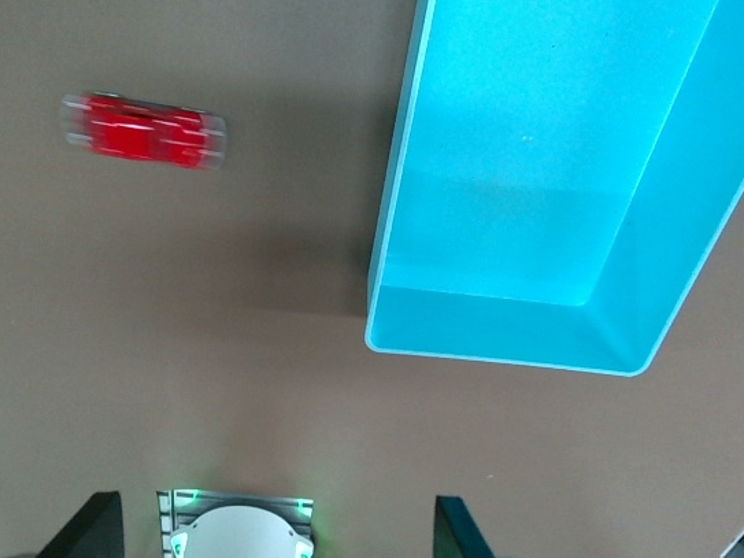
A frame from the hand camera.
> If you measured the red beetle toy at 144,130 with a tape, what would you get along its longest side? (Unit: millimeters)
Probably 133 millimeters.
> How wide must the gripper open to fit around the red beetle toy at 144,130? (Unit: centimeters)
About 4.7 centimeters, judging by the image.
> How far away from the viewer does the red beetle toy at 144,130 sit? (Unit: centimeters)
Maybe 41.6 centimeters.
